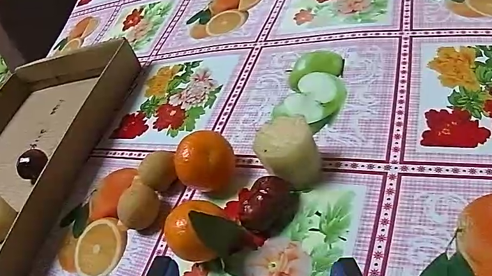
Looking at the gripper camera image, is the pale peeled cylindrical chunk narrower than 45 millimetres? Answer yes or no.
yes
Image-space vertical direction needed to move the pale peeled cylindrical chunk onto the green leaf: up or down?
down
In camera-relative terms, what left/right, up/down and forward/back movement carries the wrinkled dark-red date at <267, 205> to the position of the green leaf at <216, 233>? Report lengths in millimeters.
25 millimetres left; 13 millimetres down; 12 millimetres back
